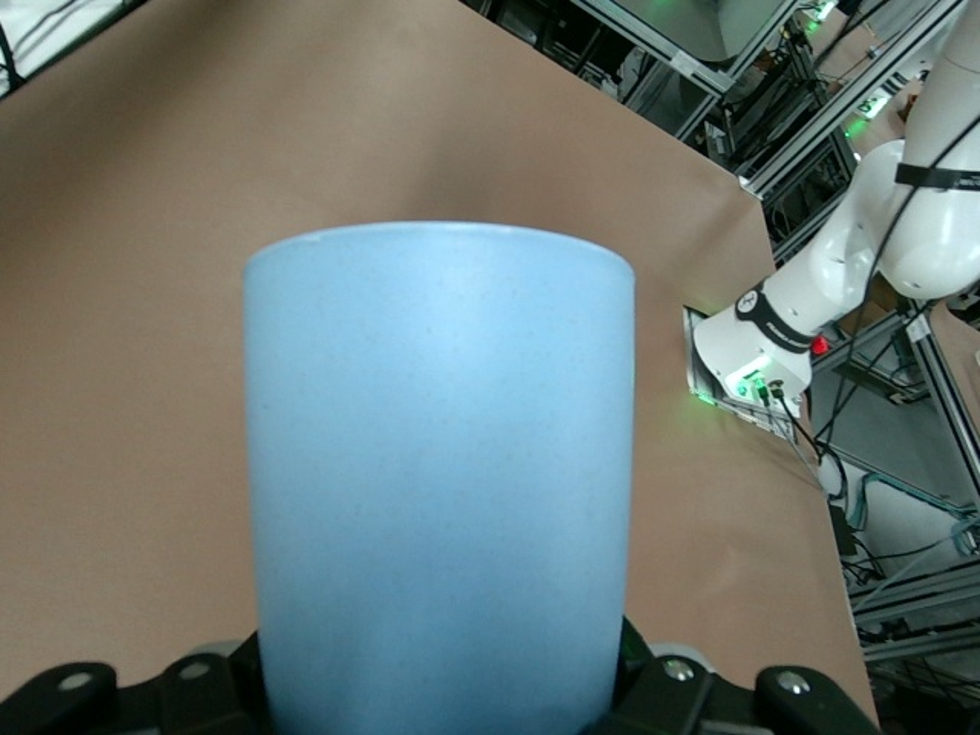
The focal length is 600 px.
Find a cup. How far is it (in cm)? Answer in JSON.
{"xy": [443, 475], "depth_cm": 9.5}
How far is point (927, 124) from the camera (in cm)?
64.5
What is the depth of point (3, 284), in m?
0.54
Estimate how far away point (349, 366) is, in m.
0.09
